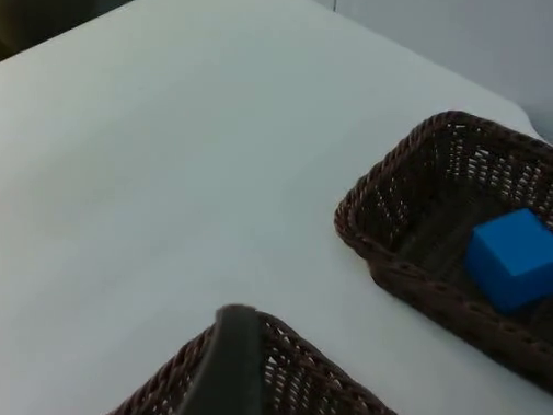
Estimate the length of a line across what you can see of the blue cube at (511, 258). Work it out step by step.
Real span ≈ 6.9 cm
Edges: (494, 219), (531, 302)
Span in pixels = √((531 - 494)² + (302 - 219)²) = 91 px
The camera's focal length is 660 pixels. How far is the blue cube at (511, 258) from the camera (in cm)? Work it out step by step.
Depth = focal length × real span / span in pixels = 660 × 6.9 / 91 = 50.0 cm
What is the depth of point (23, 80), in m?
0.820
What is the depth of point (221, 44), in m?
0.845
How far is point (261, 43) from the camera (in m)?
0.838
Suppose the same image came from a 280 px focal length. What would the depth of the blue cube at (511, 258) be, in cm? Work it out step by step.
Depth = focal length × real span / span in pixels = 280 × 6.9 / 91 = 21.2 cm
